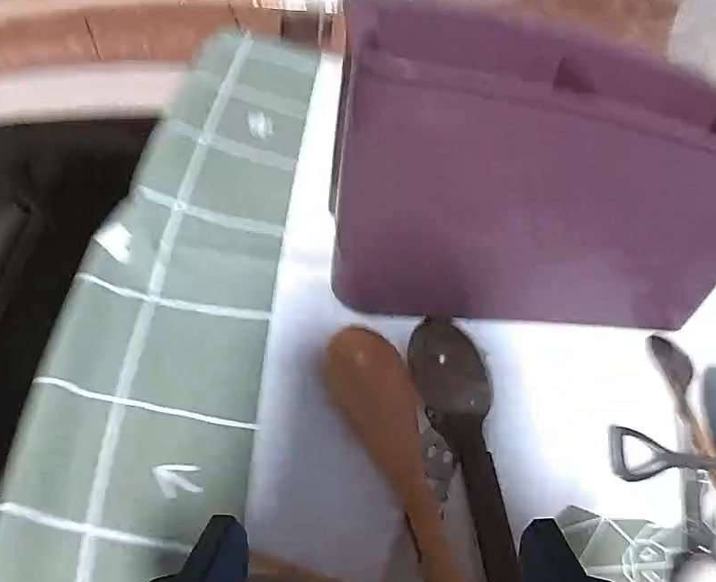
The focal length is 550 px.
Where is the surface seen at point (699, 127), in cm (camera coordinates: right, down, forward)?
(16.4, -8.7, 22.6)

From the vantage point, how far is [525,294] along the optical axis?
0.709 ft

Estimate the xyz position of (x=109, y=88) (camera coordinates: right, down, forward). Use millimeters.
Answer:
(-160, -137, 319)

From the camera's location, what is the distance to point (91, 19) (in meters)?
0.32

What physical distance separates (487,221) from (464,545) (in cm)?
11.0

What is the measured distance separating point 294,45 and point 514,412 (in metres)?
0.27

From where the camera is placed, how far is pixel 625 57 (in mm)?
213

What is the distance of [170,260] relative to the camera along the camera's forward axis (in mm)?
221

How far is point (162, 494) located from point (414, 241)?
4.72 inches

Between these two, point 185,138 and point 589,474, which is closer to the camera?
point 589,474

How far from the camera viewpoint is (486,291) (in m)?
0.21

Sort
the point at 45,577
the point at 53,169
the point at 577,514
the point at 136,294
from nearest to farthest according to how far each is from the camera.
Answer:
1. the point at 45,577
2. the point at 577,514
3. the point at 136,294
4. the point at 53,169

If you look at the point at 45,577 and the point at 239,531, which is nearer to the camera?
the point at 239,531

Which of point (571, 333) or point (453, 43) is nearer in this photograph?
point (453, 43)

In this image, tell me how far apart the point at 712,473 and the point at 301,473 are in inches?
6.91

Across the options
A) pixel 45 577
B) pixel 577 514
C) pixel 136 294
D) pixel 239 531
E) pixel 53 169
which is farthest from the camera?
pixel 53 169

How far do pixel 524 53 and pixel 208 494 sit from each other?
21.0 centimetres

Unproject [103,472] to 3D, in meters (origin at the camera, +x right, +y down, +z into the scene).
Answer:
(-0.083, 0.056, 0.158)

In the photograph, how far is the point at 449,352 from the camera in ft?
0.71

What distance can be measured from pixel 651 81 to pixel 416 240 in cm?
14.3

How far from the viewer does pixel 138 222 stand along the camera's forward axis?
0.736ft

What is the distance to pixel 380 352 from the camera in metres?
0.21

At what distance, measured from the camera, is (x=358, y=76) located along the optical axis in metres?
0.15
